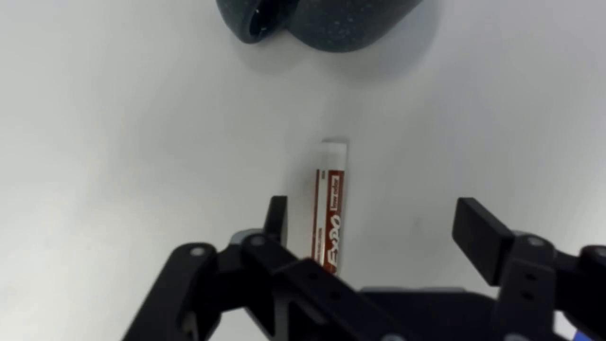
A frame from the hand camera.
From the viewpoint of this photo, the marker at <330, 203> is 0.223 m away.
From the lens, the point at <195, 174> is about 0.211 m away.
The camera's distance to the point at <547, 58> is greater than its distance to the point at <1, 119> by 0.072 m.
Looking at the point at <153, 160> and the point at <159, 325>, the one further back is the point at <153, 160>.
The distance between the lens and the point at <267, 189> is 0.220 m.
